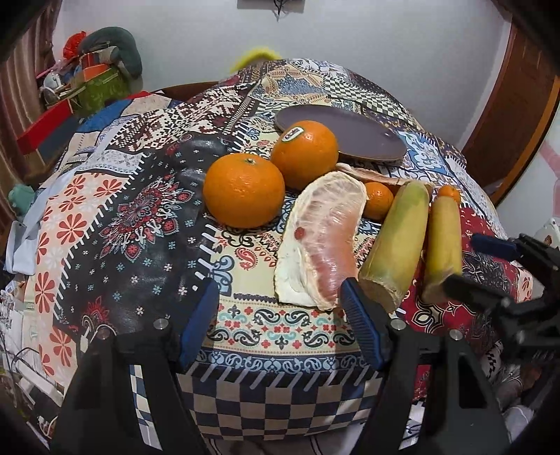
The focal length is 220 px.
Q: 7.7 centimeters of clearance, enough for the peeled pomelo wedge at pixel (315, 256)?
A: yes
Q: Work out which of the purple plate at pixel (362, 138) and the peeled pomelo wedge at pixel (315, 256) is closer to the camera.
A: Of the purple plate at pixel (362, 138) and the peeled pomelo wedge at pixel (315, 256), nearest the camera position is the peeled pomelo wedge.
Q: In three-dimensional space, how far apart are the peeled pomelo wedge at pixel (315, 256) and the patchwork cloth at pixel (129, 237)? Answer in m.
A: From the peeled pomelo wedge at pixel (315, 256) to the patchwork cloth at pixel (129, 237) it is 0.142 meters.
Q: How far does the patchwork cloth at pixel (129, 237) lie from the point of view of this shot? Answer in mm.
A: Seen from the camera, the patchwork cloth at pixel (129, 237) lies at a depth of 139 millimeters.
